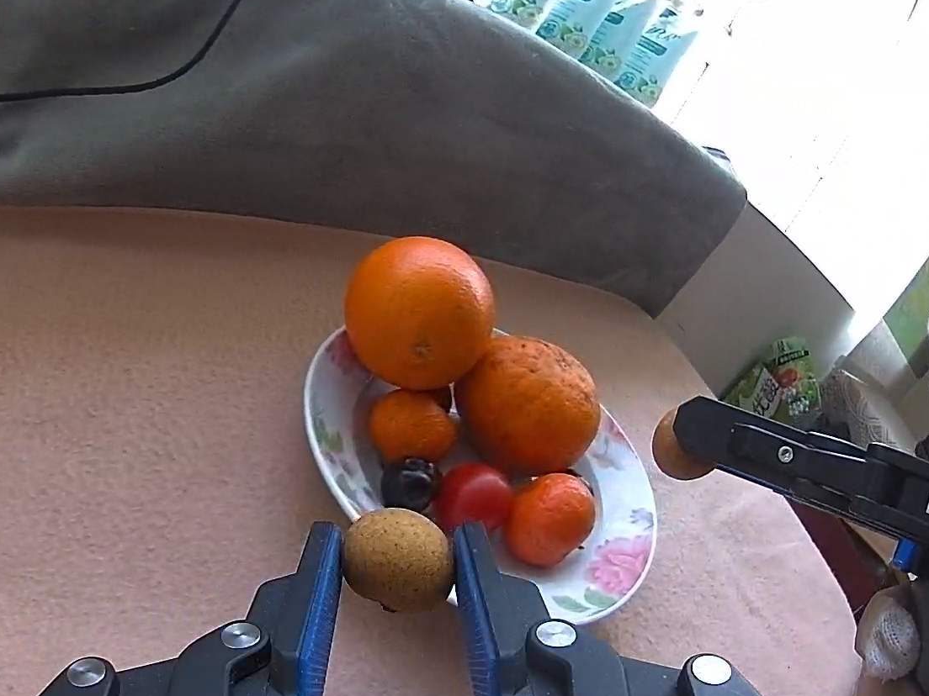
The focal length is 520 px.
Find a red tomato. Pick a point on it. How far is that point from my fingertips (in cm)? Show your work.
Where the fingertips would meet: at (397, 538), depth: about 13.1 cm
Red tomato: at (476, 498), depth: about 19.8 cm
Ahead = object depth - fingertip depth = 19.8 - 13.1 = 6.7 cm
Right of the fingertips: about 3.1 cm
Down from the fingertips: about 0.2 cm
Distance = sqrt(ahead^2 + right^2 + down^2) = sqrt(6.7^2 + 3.1^2 + 0.2^2) = 7.4 cm
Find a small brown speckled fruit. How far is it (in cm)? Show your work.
Pixel: (398, 558)
Opposite edges: (398, 508), (398, 611)
Span in the image = 611 - 508 = 103 px
Physical span: about 2.4 cm
Depth = focal length * physical span / span in the image = 520 * 2.4 / 103 = 12.1 cm
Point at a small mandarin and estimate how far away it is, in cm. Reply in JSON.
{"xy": [413, 426], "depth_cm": 20.8}
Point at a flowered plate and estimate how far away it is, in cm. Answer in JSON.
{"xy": [628, 519], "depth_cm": 23.0}
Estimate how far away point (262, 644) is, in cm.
7.6
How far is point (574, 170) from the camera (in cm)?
34.7
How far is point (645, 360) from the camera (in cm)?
42.5
